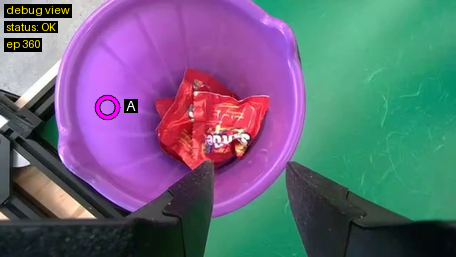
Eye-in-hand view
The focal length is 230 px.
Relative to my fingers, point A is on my left.
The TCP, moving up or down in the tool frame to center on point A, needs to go 0.8 cm up.
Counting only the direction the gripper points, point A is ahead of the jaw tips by 8.9 cm.
